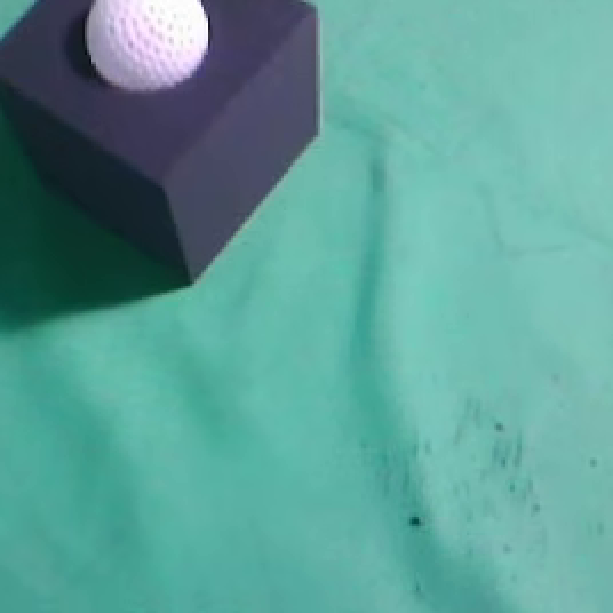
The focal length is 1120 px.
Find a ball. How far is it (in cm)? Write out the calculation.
Pixel: (147, 30)
Endpoints: (85, 30), (209, 30)
Apparent span = 209 - 85 = 124 px
Real span ~ 4.0 cm
Distance = focal length * real span / apparent span = 1120 * 4.0 / 124 = 36.1 cm
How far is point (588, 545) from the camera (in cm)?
37.8
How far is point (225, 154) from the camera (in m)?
0.377
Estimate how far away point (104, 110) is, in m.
0.363
